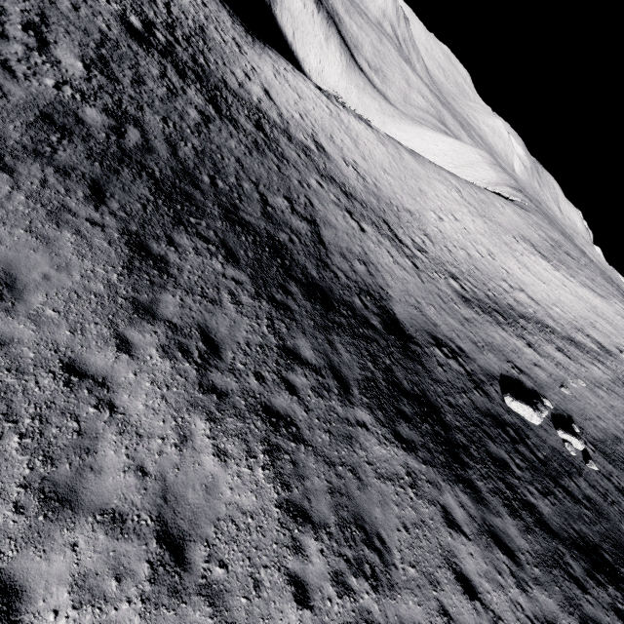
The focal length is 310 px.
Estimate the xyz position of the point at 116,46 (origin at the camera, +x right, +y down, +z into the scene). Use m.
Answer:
(-9.87, -13.42, 15.76)

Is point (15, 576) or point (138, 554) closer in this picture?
point (15, 576)

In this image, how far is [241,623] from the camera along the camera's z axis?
4.81 metres

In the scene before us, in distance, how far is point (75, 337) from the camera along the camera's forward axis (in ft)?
20.9

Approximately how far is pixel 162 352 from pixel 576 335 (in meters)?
31.5

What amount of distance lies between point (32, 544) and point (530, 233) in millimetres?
51776

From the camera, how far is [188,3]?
26.1 metres

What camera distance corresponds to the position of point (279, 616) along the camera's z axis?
5082mm

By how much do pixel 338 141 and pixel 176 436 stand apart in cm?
3141

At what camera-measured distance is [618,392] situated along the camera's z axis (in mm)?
21188

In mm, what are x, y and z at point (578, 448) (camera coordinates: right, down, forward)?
(11952, 6096, 13984)

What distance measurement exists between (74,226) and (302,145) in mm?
20937

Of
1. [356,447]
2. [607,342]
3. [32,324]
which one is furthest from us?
[607,342]

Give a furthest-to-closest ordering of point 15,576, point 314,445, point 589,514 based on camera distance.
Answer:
1. point 589,514
2. point 314,445
3. point 15,576

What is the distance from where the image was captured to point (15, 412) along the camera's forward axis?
5105 mm

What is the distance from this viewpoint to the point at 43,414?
5293 mm

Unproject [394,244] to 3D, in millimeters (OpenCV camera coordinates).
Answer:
(6065, -4989, 22969)

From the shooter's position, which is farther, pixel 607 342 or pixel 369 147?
pixel 369 147

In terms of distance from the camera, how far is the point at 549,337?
2361 cm

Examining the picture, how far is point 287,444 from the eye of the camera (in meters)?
7.24

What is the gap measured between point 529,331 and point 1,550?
2758 cm

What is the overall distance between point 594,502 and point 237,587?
13.6 metres

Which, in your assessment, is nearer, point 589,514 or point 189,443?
point 189,443
